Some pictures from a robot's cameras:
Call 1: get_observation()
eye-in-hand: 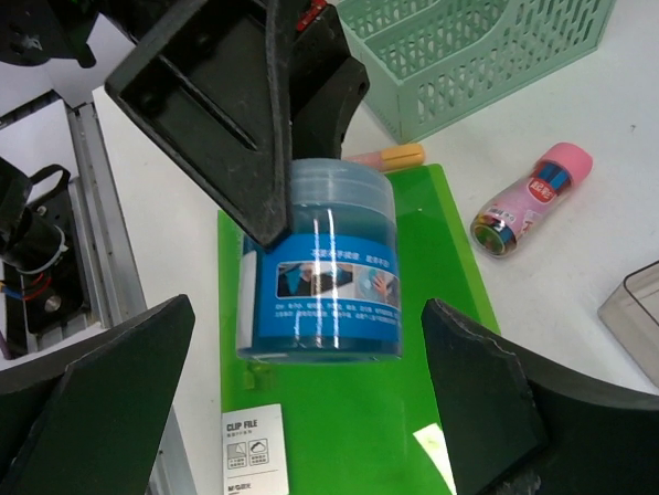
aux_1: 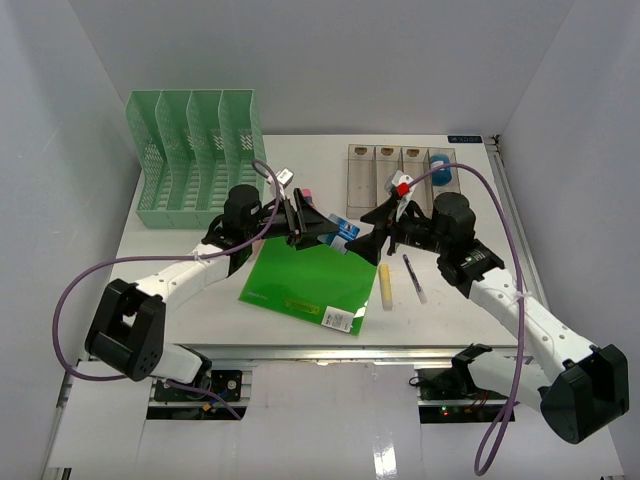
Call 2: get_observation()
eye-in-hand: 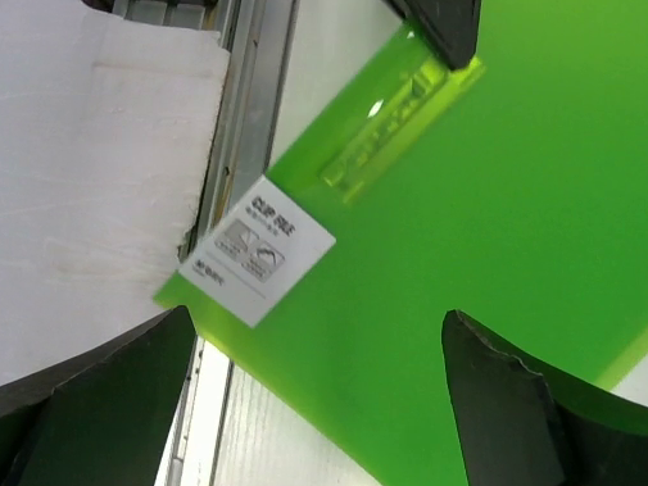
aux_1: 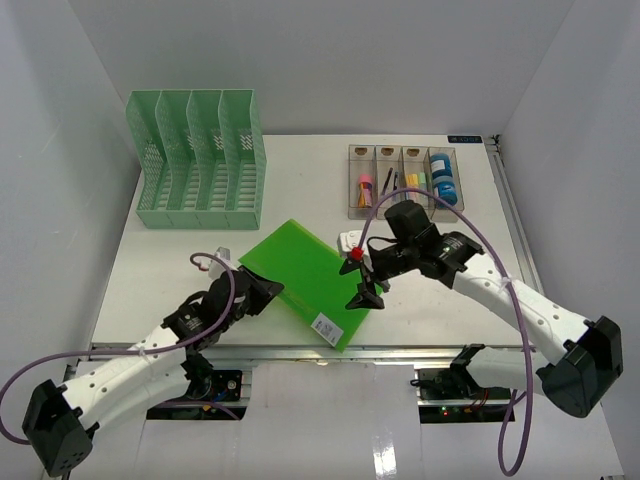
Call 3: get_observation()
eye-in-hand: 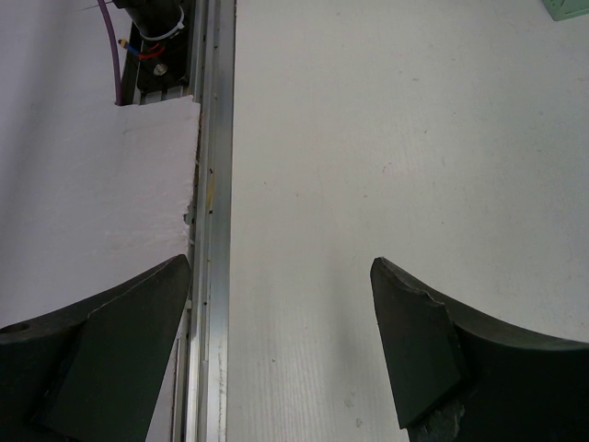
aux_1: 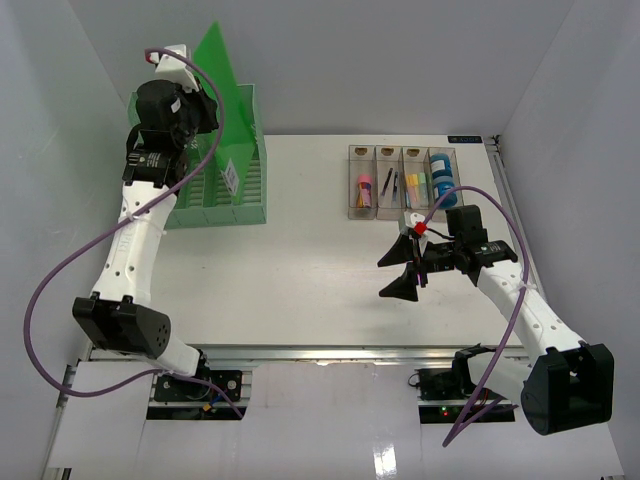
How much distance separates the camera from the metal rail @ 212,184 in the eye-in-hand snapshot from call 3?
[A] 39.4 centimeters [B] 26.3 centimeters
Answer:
A
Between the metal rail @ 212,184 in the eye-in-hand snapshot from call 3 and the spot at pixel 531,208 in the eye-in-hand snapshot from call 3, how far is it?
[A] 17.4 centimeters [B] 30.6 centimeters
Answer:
B
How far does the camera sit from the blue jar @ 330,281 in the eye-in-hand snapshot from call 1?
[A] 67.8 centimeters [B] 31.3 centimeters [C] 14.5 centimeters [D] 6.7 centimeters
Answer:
C
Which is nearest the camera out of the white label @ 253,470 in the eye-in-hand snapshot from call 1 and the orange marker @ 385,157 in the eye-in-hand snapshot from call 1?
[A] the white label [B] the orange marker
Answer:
A
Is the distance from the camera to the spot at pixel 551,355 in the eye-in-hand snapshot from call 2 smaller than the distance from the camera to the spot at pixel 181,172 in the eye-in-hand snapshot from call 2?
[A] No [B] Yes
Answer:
B
